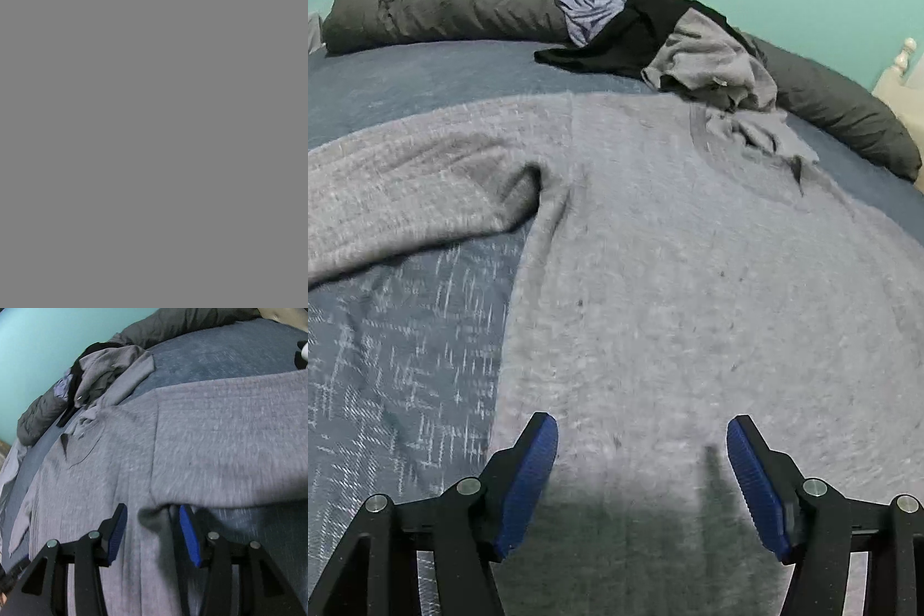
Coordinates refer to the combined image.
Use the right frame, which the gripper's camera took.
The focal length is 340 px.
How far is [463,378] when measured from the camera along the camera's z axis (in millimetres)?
135

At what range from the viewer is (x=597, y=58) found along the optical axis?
0.513 m

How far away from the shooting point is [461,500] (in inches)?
2.58

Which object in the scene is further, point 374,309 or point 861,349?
point 861,349

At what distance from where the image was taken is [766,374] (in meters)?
0.163

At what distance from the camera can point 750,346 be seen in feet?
0.565

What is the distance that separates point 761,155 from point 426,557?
0.489m

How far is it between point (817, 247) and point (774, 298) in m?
0.121

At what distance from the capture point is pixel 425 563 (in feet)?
0.271

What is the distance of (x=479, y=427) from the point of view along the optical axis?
0.125 meters

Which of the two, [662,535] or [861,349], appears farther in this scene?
[861,349]

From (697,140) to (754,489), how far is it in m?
0.343

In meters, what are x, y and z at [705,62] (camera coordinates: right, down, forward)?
(0.145, -0.432, 0.465)

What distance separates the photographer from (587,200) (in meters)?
0.191

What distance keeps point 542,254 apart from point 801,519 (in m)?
0.156

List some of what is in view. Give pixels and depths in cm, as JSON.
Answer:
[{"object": "grey sweater", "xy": [668, 294], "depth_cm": 17.8}]

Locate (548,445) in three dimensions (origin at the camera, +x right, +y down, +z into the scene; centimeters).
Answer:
(-2.2, 4.4, 10.1)

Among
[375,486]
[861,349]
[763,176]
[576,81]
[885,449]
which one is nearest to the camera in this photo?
[375,486]
